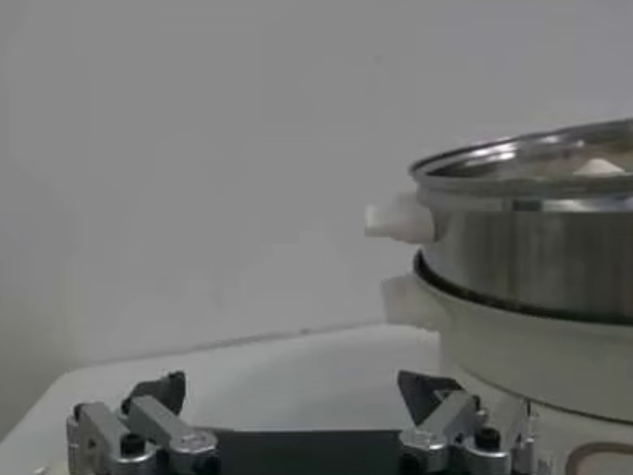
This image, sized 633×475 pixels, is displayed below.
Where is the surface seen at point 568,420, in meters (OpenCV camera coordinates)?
(0.134, 0.098, 0.298)

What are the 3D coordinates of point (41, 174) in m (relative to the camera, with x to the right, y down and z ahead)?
(-0.339, -0.078, 0.632)

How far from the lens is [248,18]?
24.31 inches

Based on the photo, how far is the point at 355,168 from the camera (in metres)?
0.67

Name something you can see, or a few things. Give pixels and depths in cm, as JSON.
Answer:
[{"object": "steamer", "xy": [602, 251], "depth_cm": 26.7}]

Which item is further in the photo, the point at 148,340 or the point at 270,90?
the point at 148,340

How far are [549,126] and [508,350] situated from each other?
0.45m

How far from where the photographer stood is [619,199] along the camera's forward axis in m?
0.26

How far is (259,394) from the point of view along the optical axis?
1.854 ft

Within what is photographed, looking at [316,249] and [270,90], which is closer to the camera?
[270,90]

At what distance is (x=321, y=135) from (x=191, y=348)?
1.066ft

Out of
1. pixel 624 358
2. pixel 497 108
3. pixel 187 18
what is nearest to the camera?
pixel 624 358

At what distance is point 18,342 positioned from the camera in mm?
679

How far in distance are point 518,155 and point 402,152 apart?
20.9 centimetres

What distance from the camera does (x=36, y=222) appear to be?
25.40 inches

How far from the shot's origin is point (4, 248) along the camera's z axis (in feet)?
2.12

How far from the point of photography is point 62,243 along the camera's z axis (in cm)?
65.5
